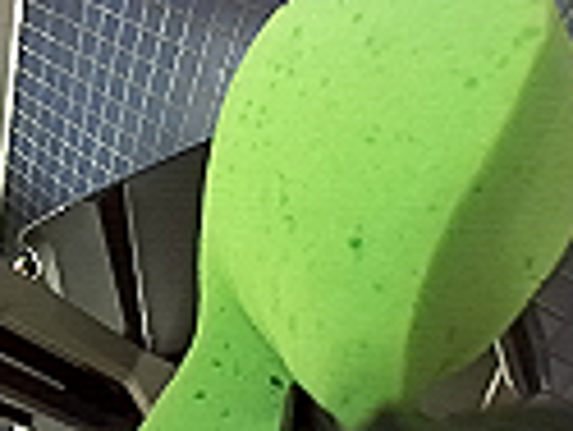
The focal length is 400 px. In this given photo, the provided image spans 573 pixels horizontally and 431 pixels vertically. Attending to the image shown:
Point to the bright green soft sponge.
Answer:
[396,208]

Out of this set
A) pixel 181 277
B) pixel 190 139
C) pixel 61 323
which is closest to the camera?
pixel 61 323

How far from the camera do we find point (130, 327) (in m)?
0.52

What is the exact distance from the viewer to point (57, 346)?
0.30 meters

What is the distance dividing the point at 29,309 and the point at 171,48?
58.7 centimetres

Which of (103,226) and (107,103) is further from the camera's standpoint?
(107,103)

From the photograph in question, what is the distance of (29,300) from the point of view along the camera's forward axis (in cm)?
28.3

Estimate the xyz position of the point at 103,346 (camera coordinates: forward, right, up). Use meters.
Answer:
(0.323, -0.153, -0.109)

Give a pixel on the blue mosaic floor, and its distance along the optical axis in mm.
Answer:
[107,80], 819 mm

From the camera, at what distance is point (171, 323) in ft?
1.66

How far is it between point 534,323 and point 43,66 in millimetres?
1049

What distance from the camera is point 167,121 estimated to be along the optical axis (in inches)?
30.41

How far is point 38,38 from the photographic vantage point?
0.89m

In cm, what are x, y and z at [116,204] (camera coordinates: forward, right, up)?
(54.2, -23.5, 1.6)

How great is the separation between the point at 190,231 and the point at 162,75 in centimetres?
40.8

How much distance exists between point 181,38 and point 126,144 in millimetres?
256

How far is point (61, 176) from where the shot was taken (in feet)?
3.12

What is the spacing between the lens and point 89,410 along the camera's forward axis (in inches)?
12.44

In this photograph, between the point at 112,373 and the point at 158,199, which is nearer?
the point at 112,373
